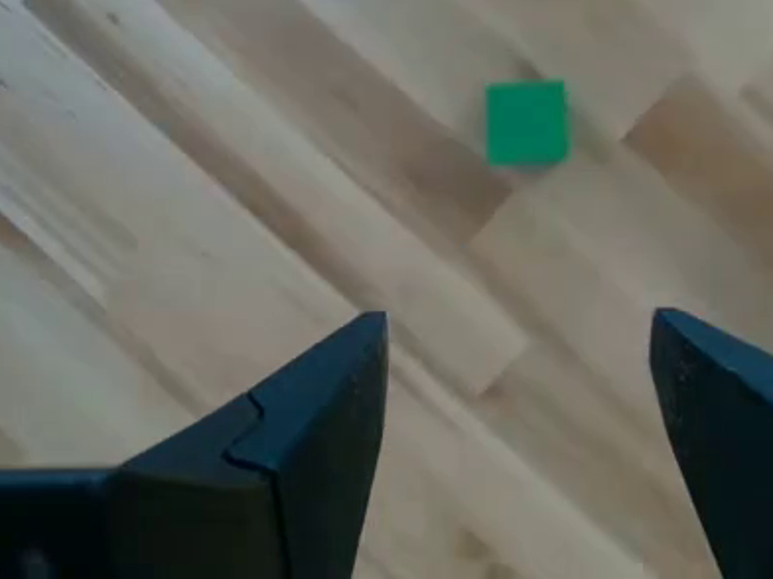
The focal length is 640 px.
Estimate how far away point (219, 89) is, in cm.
28.6
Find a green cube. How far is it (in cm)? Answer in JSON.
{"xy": [529, 138], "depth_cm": 23.9}
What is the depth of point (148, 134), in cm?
29.4
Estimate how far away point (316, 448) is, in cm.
6.9
